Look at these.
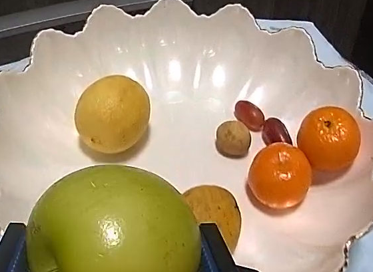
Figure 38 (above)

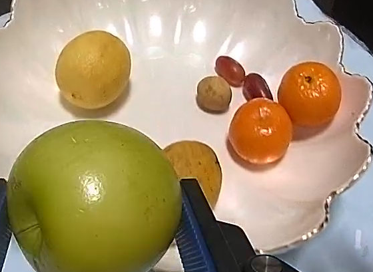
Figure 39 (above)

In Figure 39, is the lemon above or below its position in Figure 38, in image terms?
Above
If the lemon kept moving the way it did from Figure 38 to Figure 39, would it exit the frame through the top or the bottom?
The top
